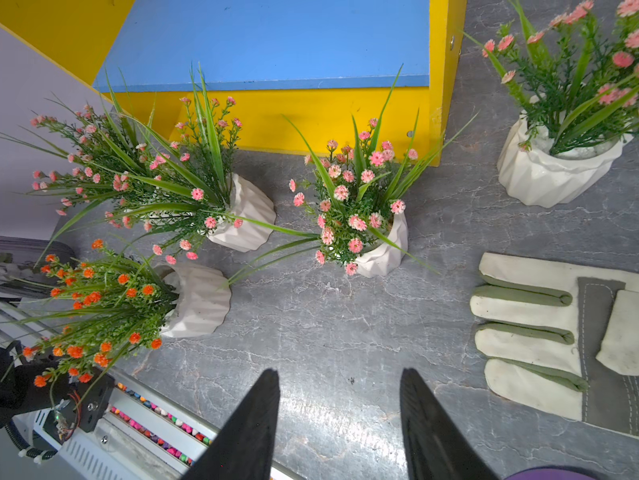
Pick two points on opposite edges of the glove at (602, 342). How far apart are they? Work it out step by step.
Actual size ≈ 13.4 cm
Opposite edges: (585, 421), (618, 270)
Size in the image = √((618 - 585)² + (421 - 270)²) = 155 px
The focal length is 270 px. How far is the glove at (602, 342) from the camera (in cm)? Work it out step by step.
Distance = focal length · actual size / size in the image = 270 · 13.4 / 155 = 23.3 cm
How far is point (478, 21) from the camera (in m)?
0.386
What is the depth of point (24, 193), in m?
0.553
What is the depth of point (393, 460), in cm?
27.7
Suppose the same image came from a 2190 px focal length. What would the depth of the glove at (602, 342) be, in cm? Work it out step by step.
Distance = focal length · actual size / size in the image = 2190 · 13.4 / 155 = 189.3 cm
